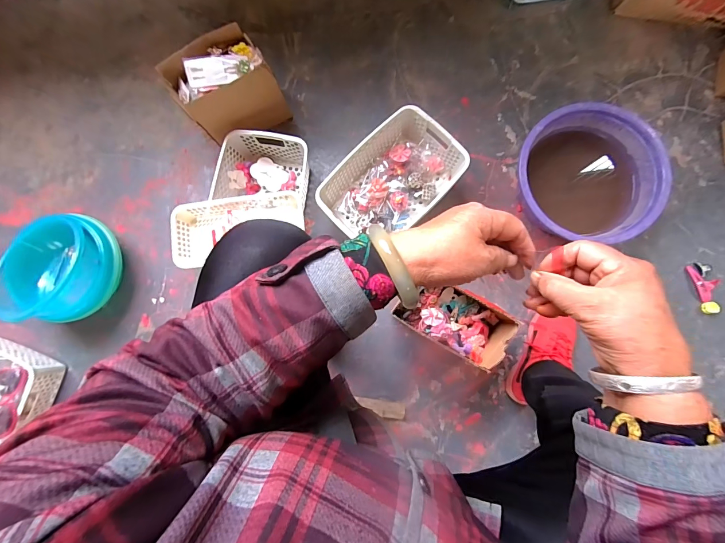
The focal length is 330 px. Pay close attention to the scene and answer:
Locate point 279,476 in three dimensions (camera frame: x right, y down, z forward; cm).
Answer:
(-5.3, 13.1, 20.9)

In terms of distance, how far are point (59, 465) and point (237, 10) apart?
3.416 ft

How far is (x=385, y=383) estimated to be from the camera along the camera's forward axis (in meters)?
0.748

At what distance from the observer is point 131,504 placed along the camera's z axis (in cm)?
15.7

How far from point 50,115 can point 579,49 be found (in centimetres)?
135.8

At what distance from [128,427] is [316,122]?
30.67 inches

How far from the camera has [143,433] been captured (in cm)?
19.8

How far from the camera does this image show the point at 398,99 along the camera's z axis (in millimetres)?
818

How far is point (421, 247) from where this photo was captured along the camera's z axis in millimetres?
245

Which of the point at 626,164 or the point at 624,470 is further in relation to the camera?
the point at 626,164

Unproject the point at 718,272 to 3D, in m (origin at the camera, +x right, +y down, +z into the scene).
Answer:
(0.801, 0.003, 0.741)

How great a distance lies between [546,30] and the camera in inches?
32.90

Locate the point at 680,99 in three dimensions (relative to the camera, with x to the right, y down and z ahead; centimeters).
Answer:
(77.3, -41.9, 80.1)

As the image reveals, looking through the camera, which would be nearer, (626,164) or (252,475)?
(252,475)

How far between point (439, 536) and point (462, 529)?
0.030 metres

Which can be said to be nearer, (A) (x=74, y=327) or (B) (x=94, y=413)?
(B) (x=94, y=413)

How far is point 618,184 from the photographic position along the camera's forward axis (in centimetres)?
74.2

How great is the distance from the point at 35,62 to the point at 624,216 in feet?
4.847

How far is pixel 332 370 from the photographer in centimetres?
74.5

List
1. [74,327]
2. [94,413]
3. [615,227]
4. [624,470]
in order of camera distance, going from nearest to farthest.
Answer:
[94,413], [624,470], [615,227], [74,327]

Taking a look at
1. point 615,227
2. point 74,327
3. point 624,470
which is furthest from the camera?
point 74,327

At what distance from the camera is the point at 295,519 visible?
0.186m

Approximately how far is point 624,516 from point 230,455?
0.272 m
